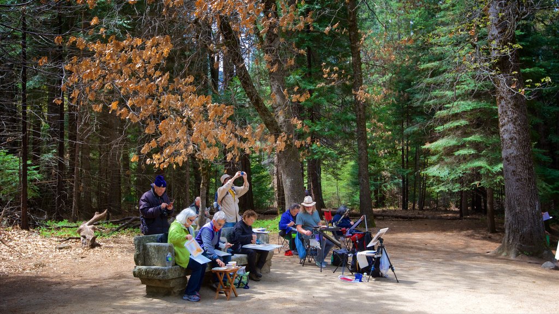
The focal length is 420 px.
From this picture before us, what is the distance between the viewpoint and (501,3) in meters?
10.5

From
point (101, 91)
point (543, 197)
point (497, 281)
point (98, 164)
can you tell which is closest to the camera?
point (497, 281)

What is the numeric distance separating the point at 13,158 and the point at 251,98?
8.62 m

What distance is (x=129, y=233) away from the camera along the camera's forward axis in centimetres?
1305

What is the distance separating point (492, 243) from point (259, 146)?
9.97 metres

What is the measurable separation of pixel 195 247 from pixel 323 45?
1326 cm

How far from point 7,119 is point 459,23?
1440cm

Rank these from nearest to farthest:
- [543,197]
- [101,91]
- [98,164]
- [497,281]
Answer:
[497,281] < [101,91] < [543,197] < [98,164]

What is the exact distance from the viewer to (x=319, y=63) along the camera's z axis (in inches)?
706

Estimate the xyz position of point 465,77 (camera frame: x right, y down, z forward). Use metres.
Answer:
(5.51, -2.36, 12.46)

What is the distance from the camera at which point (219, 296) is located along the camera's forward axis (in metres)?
6.14

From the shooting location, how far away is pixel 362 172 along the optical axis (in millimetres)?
16078

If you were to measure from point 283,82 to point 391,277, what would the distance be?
18.1 feet

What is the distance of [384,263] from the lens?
739 cm

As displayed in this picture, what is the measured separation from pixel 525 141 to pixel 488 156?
13.7ft

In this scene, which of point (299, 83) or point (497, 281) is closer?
point (497, 281)

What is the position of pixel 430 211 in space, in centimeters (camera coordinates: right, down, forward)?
(904, 325, 2525)

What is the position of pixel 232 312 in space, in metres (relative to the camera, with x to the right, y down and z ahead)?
(-0.58, 1.92, 5.20)

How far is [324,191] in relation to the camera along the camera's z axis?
110ft

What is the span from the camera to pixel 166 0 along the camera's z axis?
6.55 metres

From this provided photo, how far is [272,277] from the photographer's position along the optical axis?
7.39 meters

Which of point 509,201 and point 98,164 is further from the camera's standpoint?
point 98,164

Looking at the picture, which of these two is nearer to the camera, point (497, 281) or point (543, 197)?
point (497, 281)
